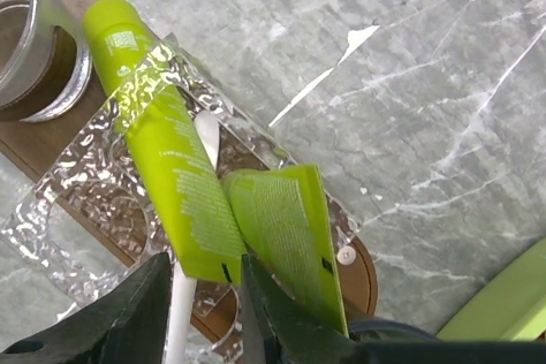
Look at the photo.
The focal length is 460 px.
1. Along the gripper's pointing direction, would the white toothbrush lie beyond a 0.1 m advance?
no
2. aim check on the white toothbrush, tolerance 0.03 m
yes
